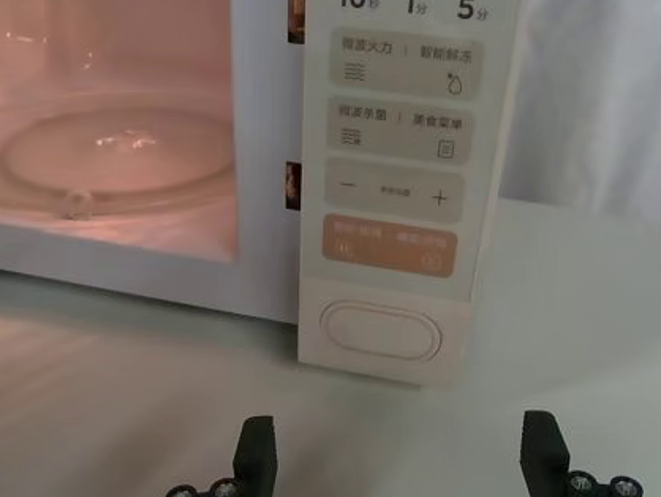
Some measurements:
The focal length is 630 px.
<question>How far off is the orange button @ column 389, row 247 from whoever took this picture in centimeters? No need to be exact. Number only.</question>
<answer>27</answer>
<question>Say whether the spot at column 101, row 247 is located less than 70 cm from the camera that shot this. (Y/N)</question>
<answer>Y</answer>
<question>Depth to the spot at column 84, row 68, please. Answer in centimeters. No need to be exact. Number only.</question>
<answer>59</answer>
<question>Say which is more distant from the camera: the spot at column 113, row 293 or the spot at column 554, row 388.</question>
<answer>spot at column 113, row 293</answer>
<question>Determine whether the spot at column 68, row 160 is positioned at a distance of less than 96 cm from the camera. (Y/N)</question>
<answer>Y</answer>
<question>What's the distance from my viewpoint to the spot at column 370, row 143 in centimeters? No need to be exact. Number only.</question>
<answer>25</answer>
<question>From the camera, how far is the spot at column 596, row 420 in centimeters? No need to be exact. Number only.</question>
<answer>31</answer>
